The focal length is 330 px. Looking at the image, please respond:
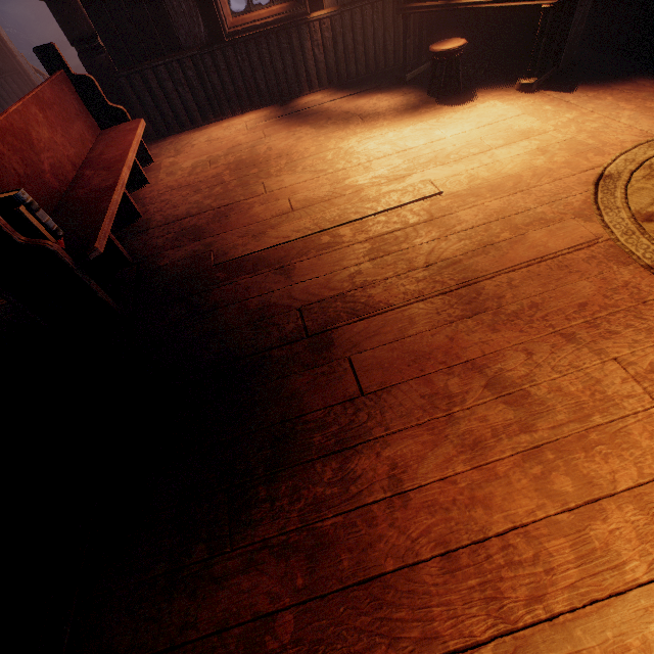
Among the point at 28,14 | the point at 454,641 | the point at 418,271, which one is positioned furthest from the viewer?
the point at 28,14

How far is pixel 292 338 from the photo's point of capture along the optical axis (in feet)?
6.69

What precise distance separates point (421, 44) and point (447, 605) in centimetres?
605

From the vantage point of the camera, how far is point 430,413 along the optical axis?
5.21 ft

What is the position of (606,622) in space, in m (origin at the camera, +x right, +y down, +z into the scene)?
(0.90, 0.96, 1.06)

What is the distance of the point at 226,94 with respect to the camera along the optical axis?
15.8 ft

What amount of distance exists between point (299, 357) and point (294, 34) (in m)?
4.96

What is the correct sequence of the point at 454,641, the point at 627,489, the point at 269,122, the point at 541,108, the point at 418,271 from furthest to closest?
the point at 269,122 > the point at 541,108 > the point at 418,271 > the point at 627,489 > the point at 454,641

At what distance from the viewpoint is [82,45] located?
4.14 metres

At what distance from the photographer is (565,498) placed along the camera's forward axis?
1.28m

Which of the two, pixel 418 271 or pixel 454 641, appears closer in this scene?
pixel 454 641

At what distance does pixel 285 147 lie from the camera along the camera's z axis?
393cm

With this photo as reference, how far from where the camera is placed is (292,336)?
2.05 meters

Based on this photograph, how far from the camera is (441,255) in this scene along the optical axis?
7.43 feet

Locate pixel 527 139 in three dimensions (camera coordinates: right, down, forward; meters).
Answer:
(1.87, -1.74, 3.04)

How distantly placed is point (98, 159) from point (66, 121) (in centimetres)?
51

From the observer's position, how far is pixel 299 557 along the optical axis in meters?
1.32

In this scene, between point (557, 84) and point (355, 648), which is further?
point (557, 84)

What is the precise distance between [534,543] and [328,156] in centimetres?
362

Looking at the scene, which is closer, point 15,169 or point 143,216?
point 15,169

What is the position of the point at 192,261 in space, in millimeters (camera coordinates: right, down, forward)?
(-1139, -559, 2771)

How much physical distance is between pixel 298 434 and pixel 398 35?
592cm

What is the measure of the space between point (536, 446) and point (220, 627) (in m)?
1.46
